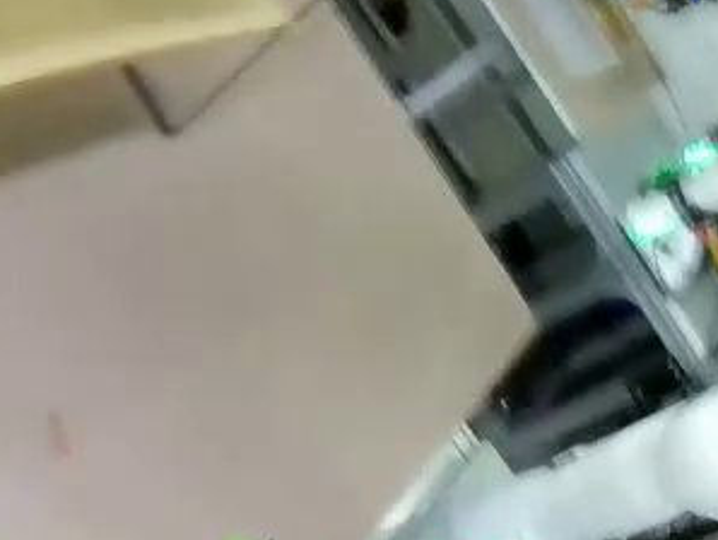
Question: Roughly how far is the point at [543, 51] from the point at [259, 519] in the actual scene?
A. 25.0 inches
B. 88.7 inches
C. 58.2 inches
D. 38.2 inches
Answer: C

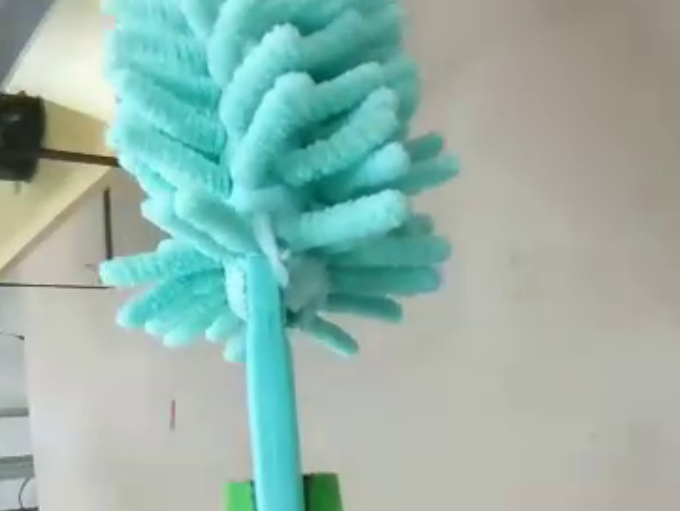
Question: Roughly how far is the point at [168, 494] from the fluffy teal duster located at [249, 97] in the actual scene?
A. 44.8 inches
B. 80.5 inches
C. 144.4 inches
D. 25.0 inches
Answer: D

